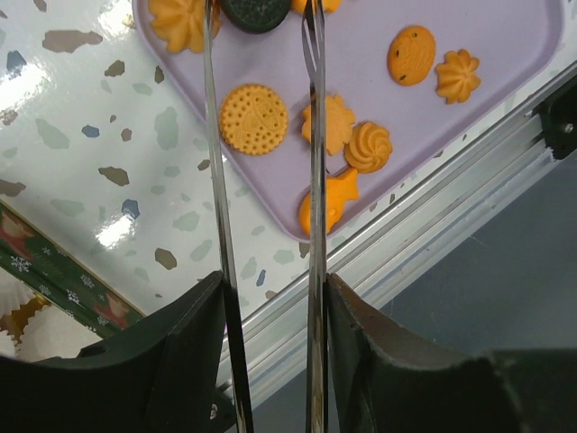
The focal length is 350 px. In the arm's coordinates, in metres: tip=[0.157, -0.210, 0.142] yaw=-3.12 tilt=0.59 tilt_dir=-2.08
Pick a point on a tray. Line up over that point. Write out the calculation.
Tray: at (514, 35)
Spot straight below the gripper: (225, 195)
Error right in the picture: about 0.257 m
Error up in the picture: about 0.123 m
Picture right, in the arm's axes = (cos(yaw), sin(yaw)) = (cos(-3.12), sin(-3.12)) = (-1.000, -0.022)
Picture up, in the arm's axes = (-sin(yaw), cos(yaw)) = (0.022, -1.000)
Move = error right * picture right + error up * picture up = 0.257 * (-1.000, -0.022) + 0.123 * (0.022, -1.000) = (-0.254, -0.129) m
Target = tip + move = (0.157, -0.210) + (-0.254, -0.129) = (-0.097, -0.339) m
Length of the move = sqrt((-0.254)^2 + (-0.129)^2) = 0.285 m
Lined up already (within 0.02 m)? 0.285 >= 0.02, so no
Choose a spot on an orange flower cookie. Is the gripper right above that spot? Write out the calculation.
Orange flower cookie: at (460, 80)
Spot straight below the gripper: (225, 195)
Error right in the picture: about 0.195 m
Error up in the picture: about 0.085 m
Picture right, in the arm's axes = (cos(yaw), sin(yaw)) = (cos(-3.12), sin(-3.12)) = (-1.000, -0.022)
Picture up, in the arm's axes = (-sin(yaw), cos(yaw)) = (0.022, -1.000)
Move = error right * picture right + error up * picture up = 0.195 * (-1.000, -0.022) + 0.085 * (0.022, -1.000) = (-0.193, -0.089) m
Target = tip + move = (0.157, -0.210) + (-0.193, -0.089) = (-0.036, -0.299) m
Length of the move = sqrt((-0.193)^2 + (-0.089)^2) = 0.213 m
Lined up (within 0.02 m)? 0.213 >= 0.02, so no
